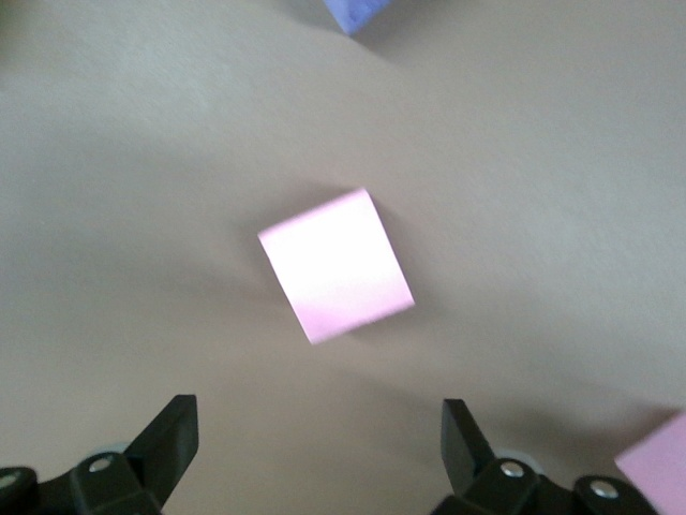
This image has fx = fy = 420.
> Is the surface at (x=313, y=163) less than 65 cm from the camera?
yep
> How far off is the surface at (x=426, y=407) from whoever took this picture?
28.8 cm
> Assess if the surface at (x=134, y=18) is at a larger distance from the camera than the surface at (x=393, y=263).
yep
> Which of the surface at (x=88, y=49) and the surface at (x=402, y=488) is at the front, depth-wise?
the surface at (x=88, y=49)
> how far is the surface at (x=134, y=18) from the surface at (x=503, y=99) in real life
22.9 cm
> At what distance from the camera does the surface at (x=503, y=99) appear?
25.5 cm
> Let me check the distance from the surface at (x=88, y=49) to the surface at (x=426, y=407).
31.4 cm
